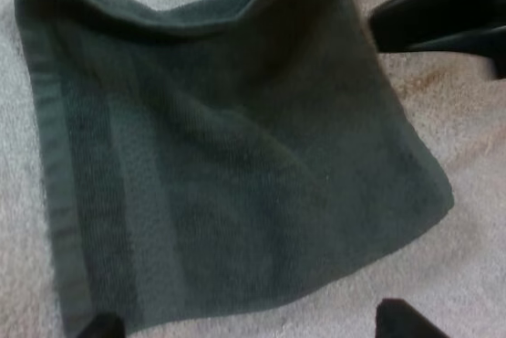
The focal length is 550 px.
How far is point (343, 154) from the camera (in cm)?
40.4
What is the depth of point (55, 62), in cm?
36.0
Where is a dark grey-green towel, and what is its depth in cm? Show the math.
Pixel: (235, 160)
Endpoints: (42, 161), (396, 99)
Apparent size = sqrt((396 - 42)**2 + (161 - 99)**2) = 359 px
Physical size ~ 26.2 cm
Depth = focal length * physical size / apparent size = 550 * 26.2 / 359 = 40.1 cm
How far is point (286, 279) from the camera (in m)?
0.367
